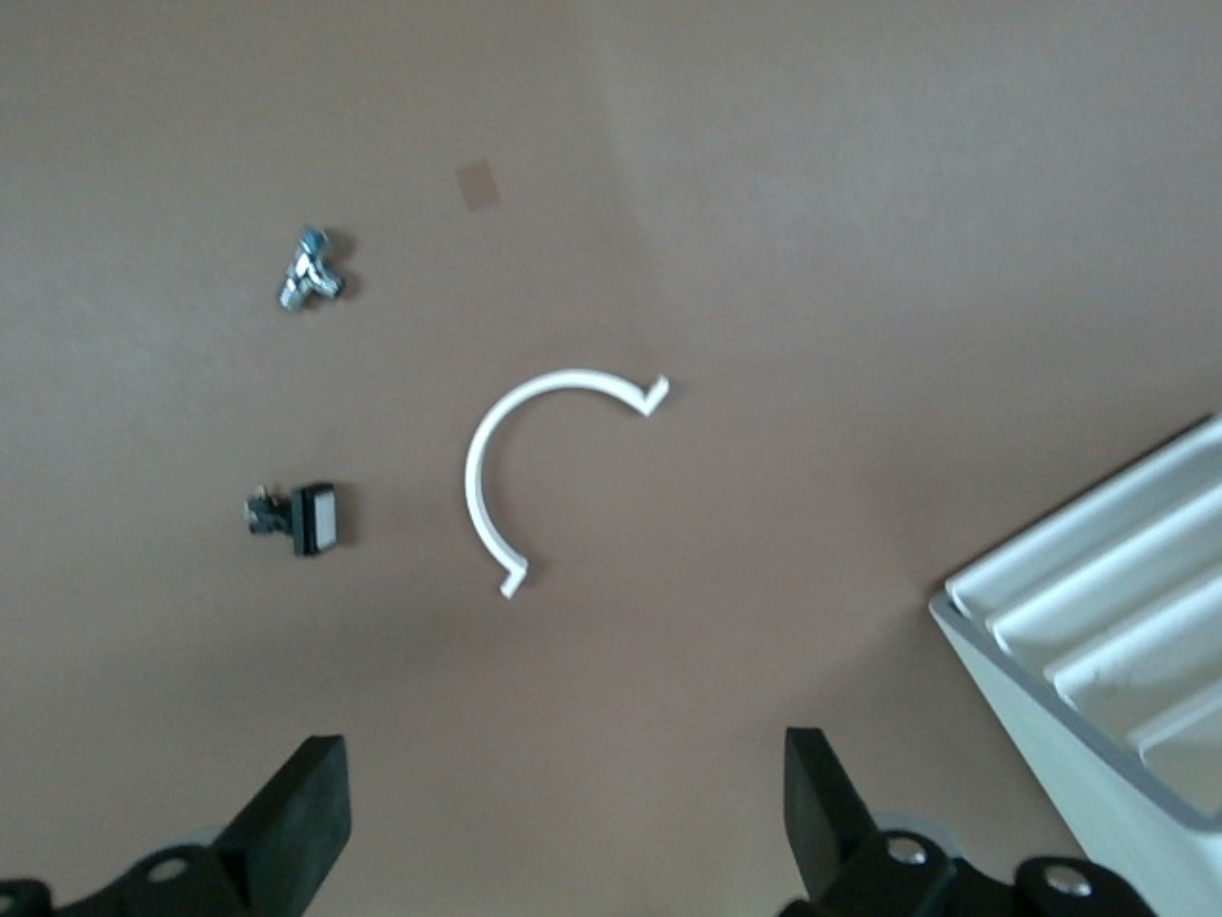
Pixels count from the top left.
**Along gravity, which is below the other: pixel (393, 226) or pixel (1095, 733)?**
pixel (393, 226)

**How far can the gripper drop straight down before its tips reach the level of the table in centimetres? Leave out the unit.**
39.5

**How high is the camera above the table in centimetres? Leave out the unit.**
54.5

